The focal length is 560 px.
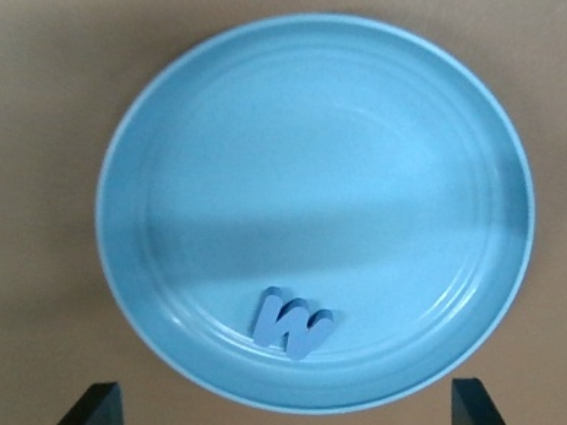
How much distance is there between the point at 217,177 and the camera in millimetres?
265

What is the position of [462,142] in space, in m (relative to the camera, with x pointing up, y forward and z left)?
(0.032, 0.249, -0.081)

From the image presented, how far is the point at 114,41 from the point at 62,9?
25 mm

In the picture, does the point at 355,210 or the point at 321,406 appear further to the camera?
the point at 321,406

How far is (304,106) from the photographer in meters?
0.251

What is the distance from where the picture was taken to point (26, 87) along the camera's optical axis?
10.19 inches

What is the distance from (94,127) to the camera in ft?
0.870

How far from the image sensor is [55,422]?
0.334 meters

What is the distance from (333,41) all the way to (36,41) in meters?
0.131

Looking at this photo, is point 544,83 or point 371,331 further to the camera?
point 371,331

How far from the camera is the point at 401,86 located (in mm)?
241

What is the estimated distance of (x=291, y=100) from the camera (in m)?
0.249

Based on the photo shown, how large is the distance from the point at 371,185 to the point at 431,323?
81 mm

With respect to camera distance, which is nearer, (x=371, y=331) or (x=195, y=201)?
(x=195, y=201)

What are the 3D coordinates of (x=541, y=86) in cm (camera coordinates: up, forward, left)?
(5.9, 24.9, -12.0)

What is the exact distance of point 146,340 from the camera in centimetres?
27.7

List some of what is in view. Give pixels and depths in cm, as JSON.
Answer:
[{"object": "blue plate", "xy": [323, 155], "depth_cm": 26.0}]

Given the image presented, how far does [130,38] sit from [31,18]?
43 millimetres
